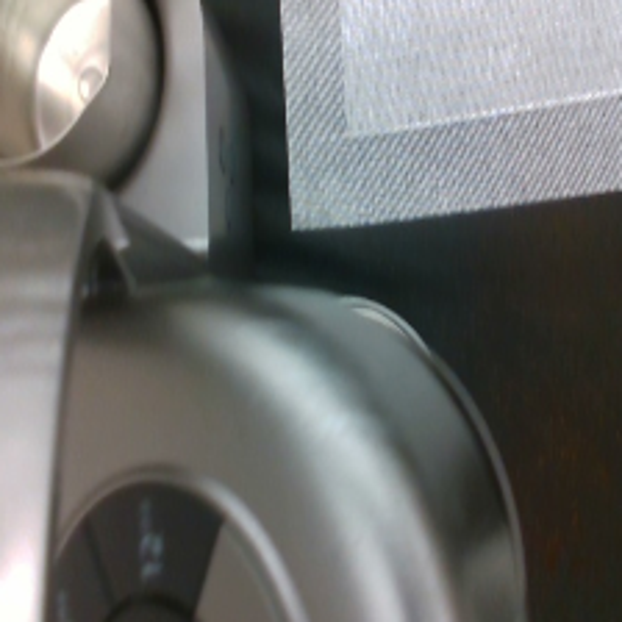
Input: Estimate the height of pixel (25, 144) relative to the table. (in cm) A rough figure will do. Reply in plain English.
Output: It's 9 centimeters up.
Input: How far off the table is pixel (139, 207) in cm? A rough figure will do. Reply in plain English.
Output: Its height is 13 centimeters.
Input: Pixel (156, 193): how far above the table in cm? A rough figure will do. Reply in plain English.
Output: It's 13 centimeters up.
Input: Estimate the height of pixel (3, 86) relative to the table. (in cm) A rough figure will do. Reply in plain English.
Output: Its height is 10 centimeters.
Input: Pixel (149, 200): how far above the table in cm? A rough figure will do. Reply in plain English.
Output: Its height is 13 centimeters.
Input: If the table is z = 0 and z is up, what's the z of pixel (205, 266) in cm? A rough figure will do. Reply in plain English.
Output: Its height is 13 centimeters.
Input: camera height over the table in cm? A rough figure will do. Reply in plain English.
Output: The camera is at 45 centimeters.
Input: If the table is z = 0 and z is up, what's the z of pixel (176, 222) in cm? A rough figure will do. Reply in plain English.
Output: It's 13 centimeters up.
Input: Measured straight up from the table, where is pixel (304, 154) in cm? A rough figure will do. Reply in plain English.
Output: Its height is 0 centimeters.
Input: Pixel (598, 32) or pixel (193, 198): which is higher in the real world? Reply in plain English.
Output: It's pixel (193, 198).
